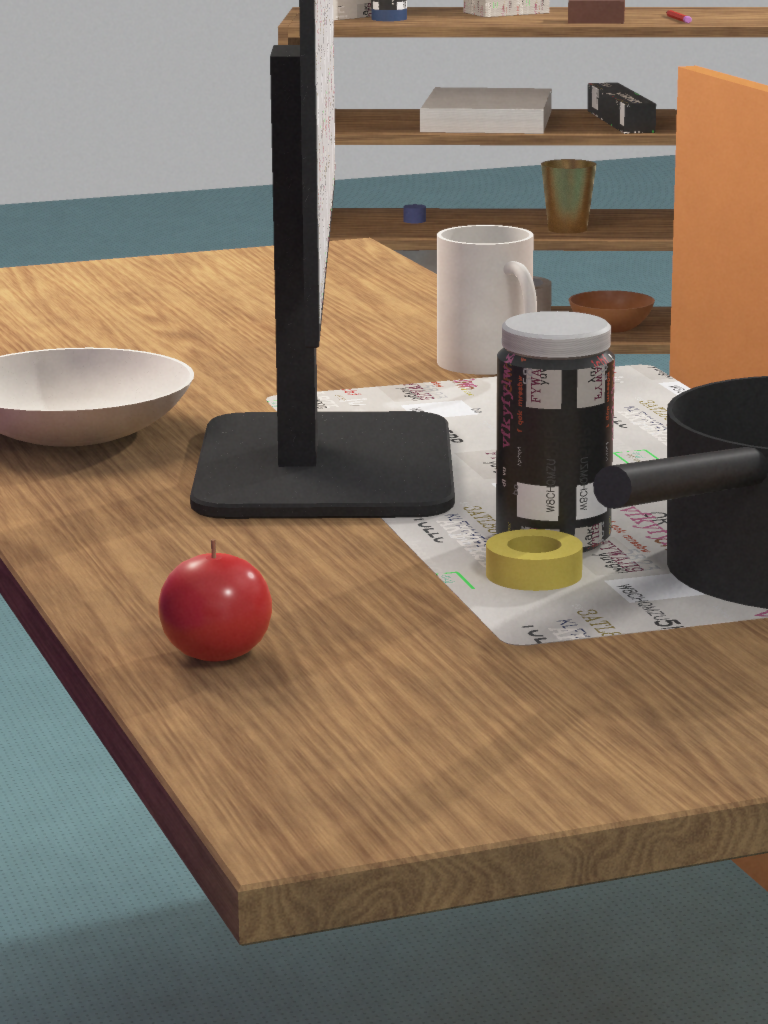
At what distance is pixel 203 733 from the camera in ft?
4.185

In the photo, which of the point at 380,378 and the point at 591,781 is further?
the point at 380,378

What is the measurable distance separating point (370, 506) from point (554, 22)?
1.908 metres

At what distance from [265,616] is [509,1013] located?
1.046 meters

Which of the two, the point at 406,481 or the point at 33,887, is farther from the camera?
the point at 33,887

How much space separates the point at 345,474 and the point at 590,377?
227 millimetres

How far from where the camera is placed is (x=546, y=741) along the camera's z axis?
1263 millimetres

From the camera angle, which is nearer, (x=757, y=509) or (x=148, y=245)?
(x=757, y=509)

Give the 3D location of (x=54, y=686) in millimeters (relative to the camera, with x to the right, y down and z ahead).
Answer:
(-400, 212, 3081)

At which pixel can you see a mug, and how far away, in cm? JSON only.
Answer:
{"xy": [480, 292], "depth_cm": 192.6}

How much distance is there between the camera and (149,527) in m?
1.593

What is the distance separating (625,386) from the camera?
190.9cm

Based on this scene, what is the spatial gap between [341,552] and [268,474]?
13.9 cm

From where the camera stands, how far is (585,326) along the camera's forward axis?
1.511m

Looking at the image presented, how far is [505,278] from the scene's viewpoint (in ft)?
6.316

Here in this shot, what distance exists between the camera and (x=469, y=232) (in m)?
1.981

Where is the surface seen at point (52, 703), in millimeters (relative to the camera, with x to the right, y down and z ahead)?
(-396, 229, 3029)

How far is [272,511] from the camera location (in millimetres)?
1604
